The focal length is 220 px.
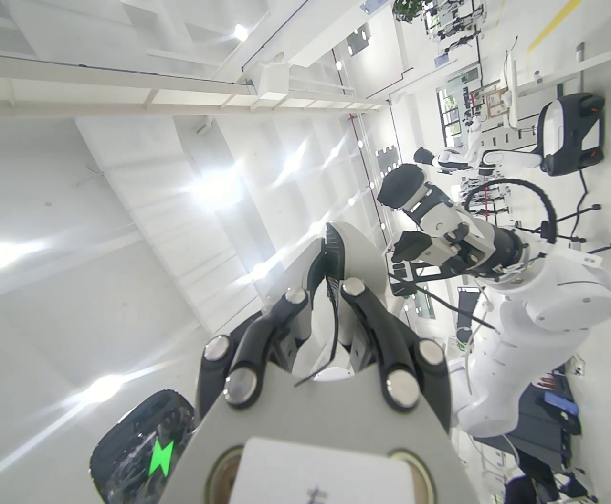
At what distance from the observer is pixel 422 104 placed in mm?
7023

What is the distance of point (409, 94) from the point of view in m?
7.183

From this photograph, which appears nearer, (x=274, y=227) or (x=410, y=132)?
(x=274, y=227)

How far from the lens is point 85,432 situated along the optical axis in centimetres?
331.8

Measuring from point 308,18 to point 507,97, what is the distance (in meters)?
5.244

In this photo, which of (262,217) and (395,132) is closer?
(262,217)

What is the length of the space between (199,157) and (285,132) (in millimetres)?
2608

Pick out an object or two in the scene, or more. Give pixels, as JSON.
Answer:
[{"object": "zip tie", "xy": [335, 325]}]

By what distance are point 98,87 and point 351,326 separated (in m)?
5.525

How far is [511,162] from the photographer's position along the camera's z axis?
231.6 cm

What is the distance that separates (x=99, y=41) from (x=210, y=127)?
2.342m

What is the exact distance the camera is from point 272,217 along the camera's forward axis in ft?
19.518

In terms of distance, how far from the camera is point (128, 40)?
13.139 feet

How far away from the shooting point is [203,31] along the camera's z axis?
517.4cm

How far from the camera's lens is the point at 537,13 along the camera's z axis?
2655mm

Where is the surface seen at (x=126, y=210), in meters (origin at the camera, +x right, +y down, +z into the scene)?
(-4.465, -0.566, 4.804)

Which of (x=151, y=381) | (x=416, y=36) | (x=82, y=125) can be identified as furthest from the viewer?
(x=416, y=36)

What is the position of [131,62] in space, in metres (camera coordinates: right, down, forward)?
(-3.667, -3.317, 4.054)
